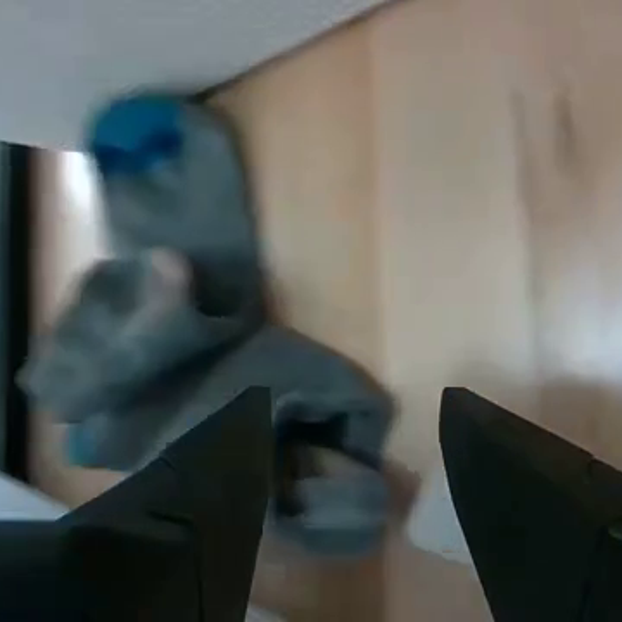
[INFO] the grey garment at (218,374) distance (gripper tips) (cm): 8.1
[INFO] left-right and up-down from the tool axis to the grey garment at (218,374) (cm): left: 4.0, down: 2.4
